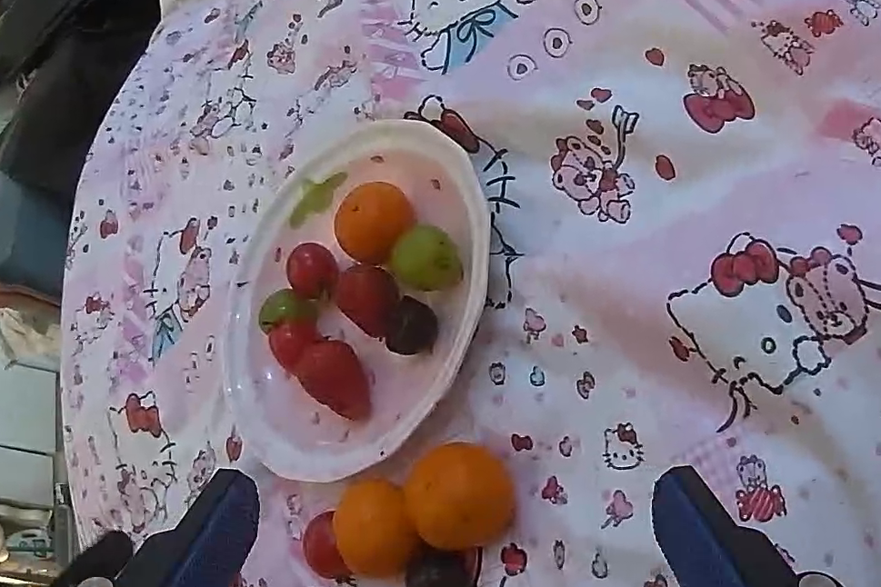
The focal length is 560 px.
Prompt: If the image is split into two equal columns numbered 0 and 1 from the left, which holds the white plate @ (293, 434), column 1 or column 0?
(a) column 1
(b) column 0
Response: b

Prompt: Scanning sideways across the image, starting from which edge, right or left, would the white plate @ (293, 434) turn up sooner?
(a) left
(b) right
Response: a

